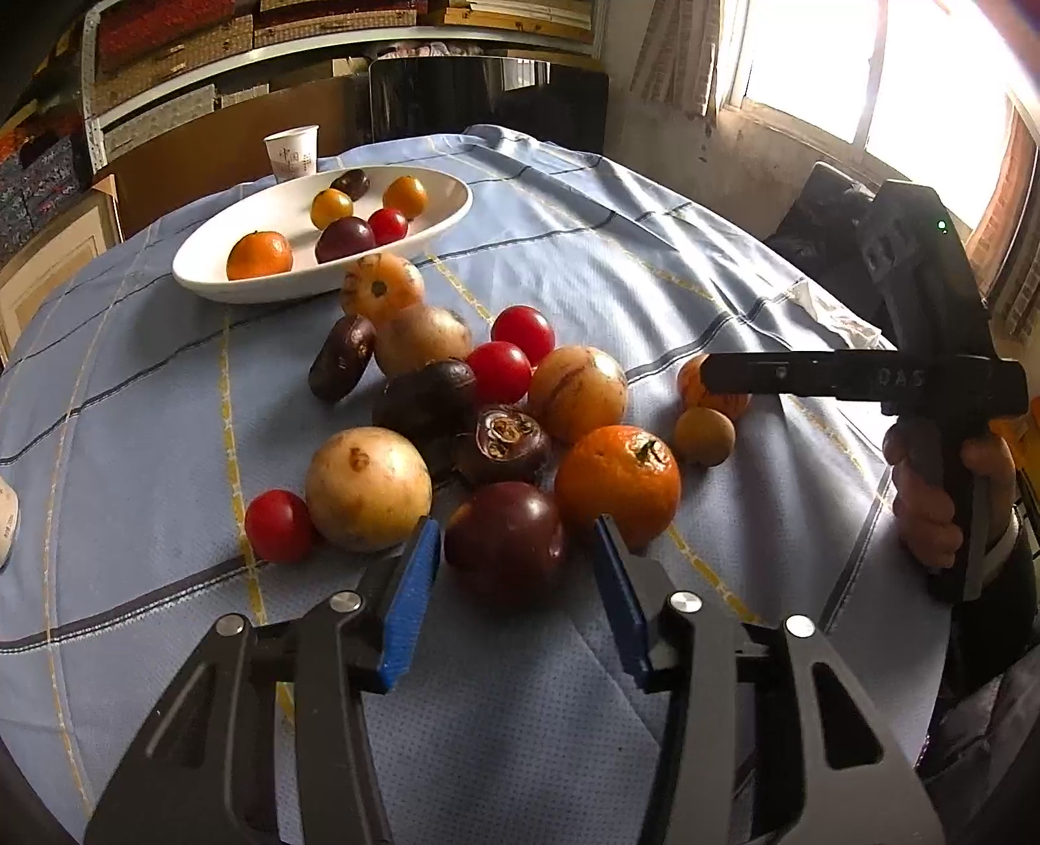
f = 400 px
between the red tomato seen at <279, 532> and the dark fruit seen at <504, 541>, the smaller one irl is the red tomato.
For the dark fruit seen at <504, 541> versus the paper cup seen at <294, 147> in the camera frame, the vertical direction is down.
Pushing the paper cup to the orange seen at <619, 470> moves it, in depth from the camera, closer
Since the red tomato seen at <279, 532> won't move, the orange seen at <619, 470> must go to the left in the image to meet it.
the on-screen vertical direction for getting the paper cup to the red tomato seen at <279, 532> is down
